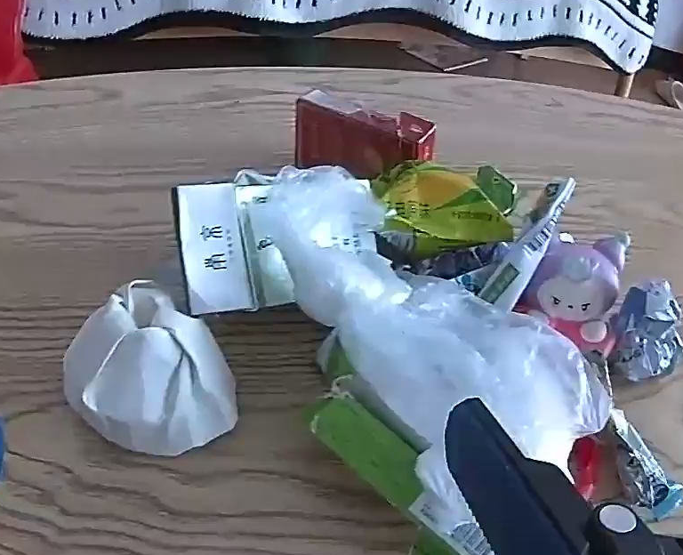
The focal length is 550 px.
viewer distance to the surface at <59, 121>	39.8 cm
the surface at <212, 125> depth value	40.9 cm
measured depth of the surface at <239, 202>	23.2 cm
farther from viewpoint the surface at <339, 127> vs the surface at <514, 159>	the surface at <514, 159>
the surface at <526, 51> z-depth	105.3 cm
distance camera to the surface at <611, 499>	22.8 cm
